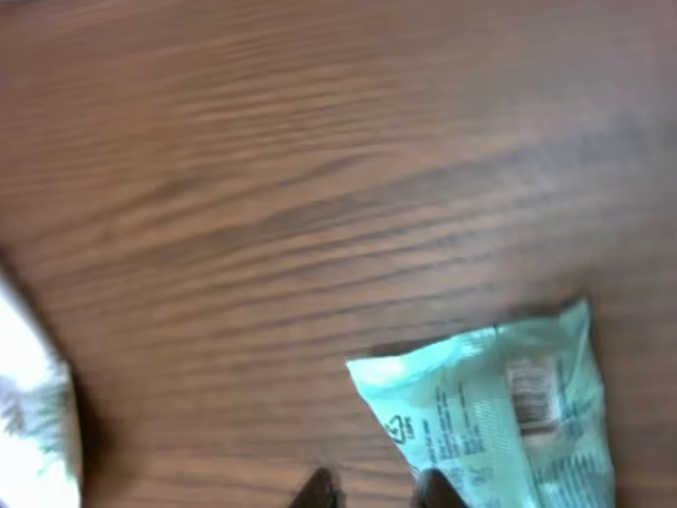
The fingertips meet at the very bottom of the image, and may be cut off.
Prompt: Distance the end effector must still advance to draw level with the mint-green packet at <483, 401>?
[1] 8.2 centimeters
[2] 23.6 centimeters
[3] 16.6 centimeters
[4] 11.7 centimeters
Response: 1

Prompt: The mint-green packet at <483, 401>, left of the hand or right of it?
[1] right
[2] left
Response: 1

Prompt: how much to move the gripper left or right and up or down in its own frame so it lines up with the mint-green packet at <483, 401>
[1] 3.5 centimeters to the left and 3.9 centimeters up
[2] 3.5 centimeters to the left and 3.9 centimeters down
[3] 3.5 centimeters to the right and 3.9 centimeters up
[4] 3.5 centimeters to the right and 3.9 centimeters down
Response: 4

